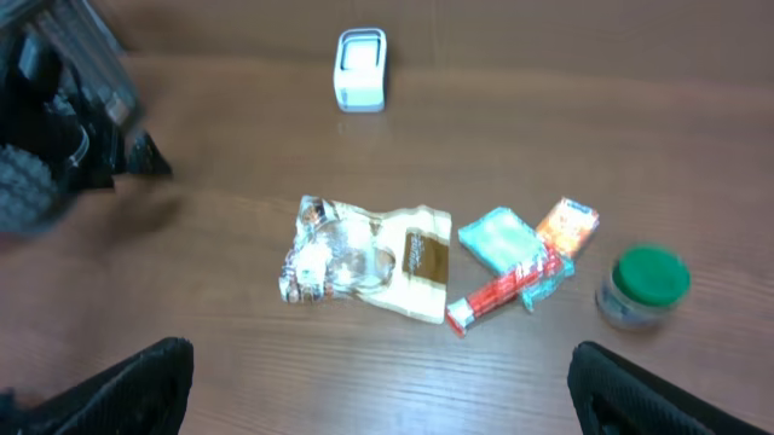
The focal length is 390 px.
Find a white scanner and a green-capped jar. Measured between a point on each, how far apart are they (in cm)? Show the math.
White scanner: pixel (359, 69), depth ≈ 69.6 cm
Green-capped jar: pixel (648, 284), depth ≈ 39.0 cm
Difference across the image ≈ 45.1 cm
Depth difference = 69.6 - 39.0 = 30.6 cm
Total distance = sqrt(difference across the image^2 + depth difference^2) = sqrt(45.1^2 + 30.6^2) = 54.5 cm
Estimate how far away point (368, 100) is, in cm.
71.3
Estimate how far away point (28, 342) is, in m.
0.554
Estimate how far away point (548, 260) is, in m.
0.474
